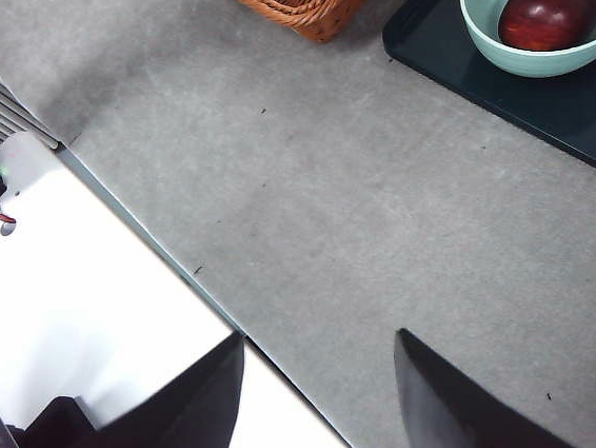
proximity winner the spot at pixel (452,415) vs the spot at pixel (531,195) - The spot at pixel (452,415).
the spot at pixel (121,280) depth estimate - 420 millimeters.
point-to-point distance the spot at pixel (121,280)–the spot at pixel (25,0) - 455 millimeters.
